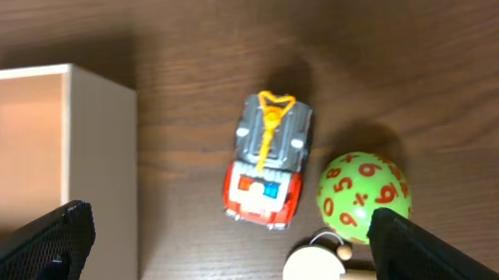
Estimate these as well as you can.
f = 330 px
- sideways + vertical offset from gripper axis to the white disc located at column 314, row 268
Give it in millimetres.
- Shift 70 millimetres right and 154 millimetres down.
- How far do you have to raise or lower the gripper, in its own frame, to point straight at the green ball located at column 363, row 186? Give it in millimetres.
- Move the gripper 63 millimetres down.
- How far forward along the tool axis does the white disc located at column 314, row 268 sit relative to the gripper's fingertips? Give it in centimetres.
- Close to 11.5 centimetres.
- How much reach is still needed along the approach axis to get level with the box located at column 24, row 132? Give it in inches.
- 9.1 inches from the fingertips.
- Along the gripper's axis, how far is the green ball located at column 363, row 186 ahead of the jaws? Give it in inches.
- Something like 4.0 inches.
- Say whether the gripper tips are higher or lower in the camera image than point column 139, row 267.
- In the camera image, the gripper tips appear higher than point column 139, row 267.
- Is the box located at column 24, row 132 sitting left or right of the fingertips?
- The box located at column 24, row 132? left.
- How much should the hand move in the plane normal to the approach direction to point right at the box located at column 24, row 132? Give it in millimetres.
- Go 220 millimetres left and 91 millimetres down.
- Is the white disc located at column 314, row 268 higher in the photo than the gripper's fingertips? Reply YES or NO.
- NO.
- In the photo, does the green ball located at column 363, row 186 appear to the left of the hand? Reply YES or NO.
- NO
